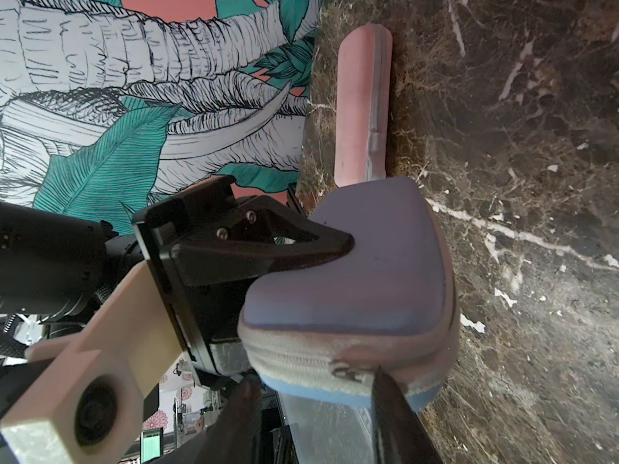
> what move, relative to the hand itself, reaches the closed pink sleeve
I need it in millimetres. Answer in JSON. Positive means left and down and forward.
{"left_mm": -48, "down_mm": -14, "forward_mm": 315}
